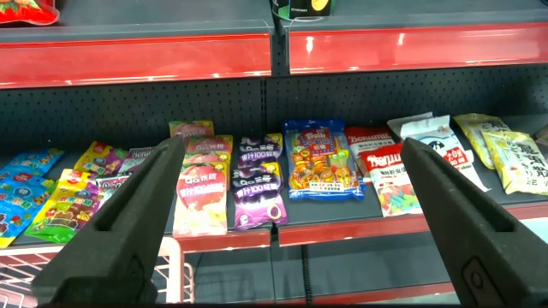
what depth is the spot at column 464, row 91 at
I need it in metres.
0.768 metres

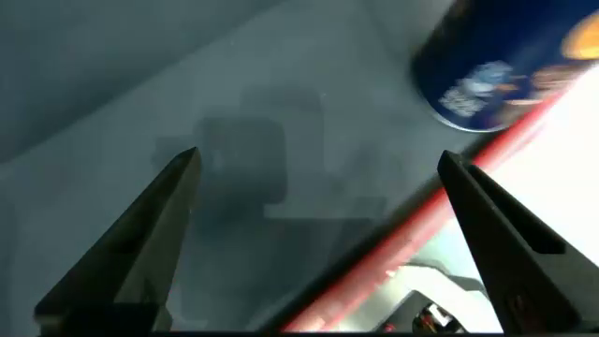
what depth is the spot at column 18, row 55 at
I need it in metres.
0.176 metres

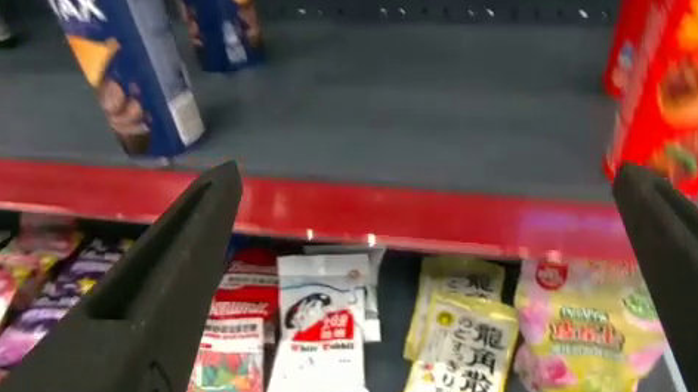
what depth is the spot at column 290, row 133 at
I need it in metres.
0.401 metres

